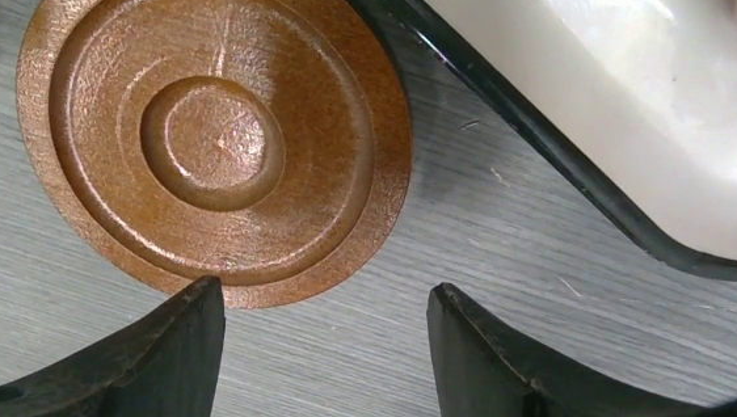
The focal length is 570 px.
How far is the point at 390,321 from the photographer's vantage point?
197 millimetres

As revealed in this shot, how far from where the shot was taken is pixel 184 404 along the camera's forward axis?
10.7 centimetres

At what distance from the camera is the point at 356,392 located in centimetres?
21.6

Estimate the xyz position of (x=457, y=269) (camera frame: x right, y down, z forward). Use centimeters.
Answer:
(2.8, 2.0, 18.4)

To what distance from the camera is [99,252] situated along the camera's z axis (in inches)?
6.78

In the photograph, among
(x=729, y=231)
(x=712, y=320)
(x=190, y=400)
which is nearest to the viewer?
(x=190, y=400)

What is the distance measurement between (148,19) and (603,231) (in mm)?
141

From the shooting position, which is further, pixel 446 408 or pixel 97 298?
pixel 97 298

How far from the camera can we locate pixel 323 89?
146 mm

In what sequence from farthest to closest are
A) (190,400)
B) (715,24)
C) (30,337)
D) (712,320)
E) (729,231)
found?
1. (30,337)
2. (712,320)
3. (729,231)
4. (715,24)
5. (190,400)

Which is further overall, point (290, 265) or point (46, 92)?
point (290, 265)

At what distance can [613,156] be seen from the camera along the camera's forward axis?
0.152 meters

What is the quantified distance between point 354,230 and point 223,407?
0.112 meters

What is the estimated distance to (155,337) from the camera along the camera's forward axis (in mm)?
98

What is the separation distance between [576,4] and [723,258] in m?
0.080

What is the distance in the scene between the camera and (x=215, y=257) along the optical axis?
17.2cm

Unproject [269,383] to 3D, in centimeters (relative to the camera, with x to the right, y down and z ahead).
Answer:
(-3.9, 6.8, 21.7)

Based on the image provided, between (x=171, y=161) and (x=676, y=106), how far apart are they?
5.39 inches

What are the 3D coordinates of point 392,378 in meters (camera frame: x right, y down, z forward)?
(0.009, 0.063, 0.211)

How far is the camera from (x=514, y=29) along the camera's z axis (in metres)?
0.141

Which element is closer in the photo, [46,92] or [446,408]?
[446,408]

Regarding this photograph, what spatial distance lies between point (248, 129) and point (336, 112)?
0.026m

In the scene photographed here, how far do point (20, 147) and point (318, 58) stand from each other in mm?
100
